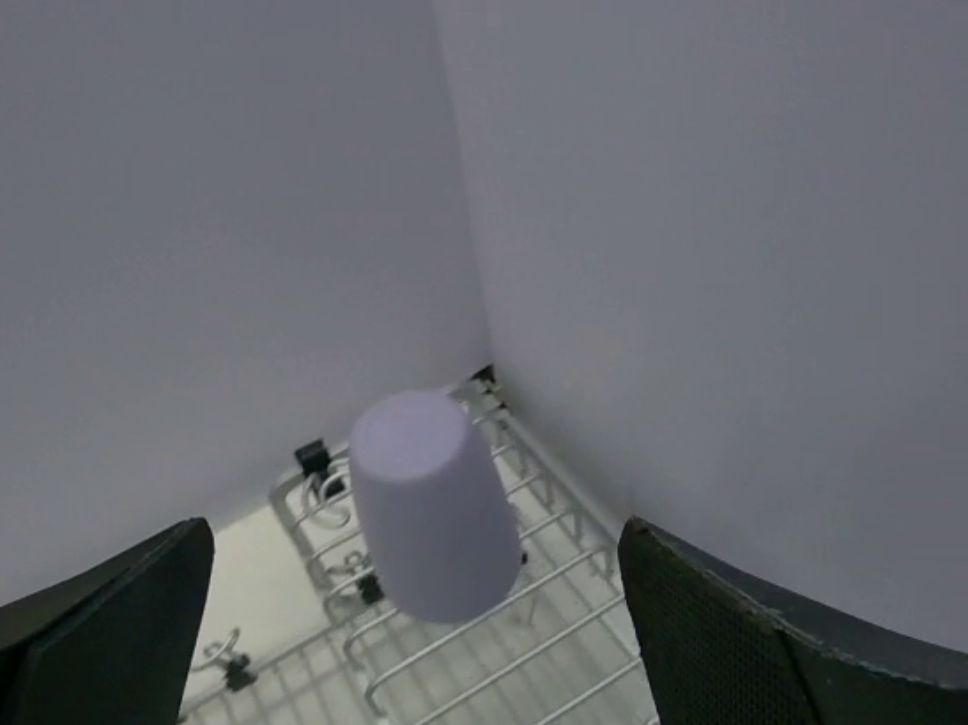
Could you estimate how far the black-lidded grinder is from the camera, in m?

Can't see any black-lidded grinder

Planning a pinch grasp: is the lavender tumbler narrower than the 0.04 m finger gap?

No

